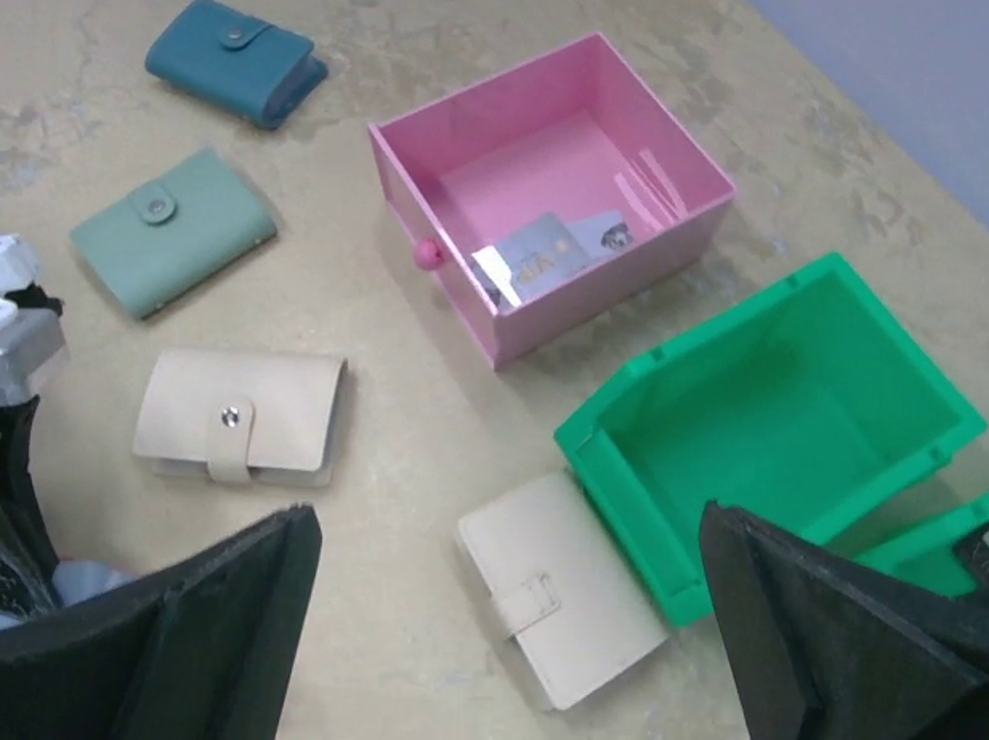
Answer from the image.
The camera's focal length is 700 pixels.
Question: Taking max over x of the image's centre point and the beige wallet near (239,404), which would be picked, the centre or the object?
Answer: the centre

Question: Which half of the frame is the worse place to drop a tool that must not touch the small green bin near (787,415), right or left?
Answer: right

